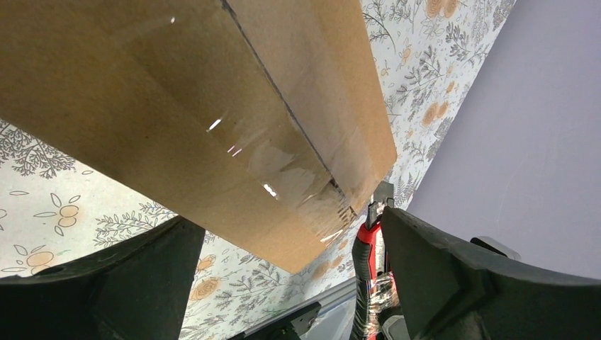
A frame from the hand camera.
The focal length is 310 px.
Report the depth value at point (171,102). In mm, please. 76 millimetres
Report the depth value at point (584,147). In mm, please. 457 millimetres
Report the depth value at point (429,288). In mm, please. 94 millimetres
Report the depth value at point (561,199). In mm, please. 477 millimetres
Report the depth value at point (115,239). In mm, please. 221 millimetres
